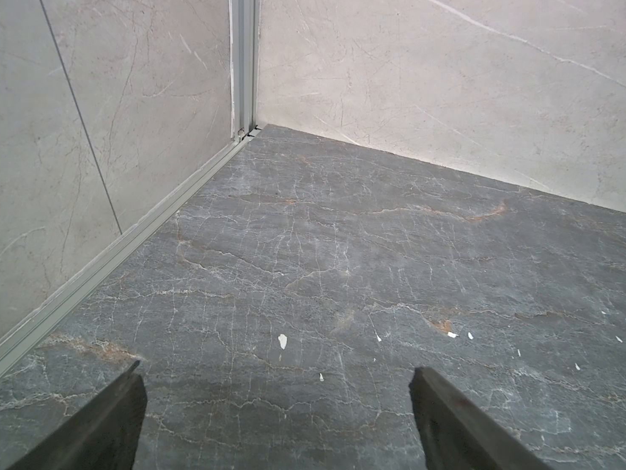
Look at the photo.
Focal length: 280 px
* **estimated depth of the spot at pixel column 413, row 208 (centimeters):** 34.8
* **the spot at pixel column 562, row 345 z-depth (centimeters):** 24.5
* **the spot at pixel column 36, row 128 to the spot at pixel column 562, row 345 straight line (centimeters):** 43.4
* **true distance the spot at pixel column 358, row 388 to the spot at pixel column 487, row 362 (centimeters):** 10.0
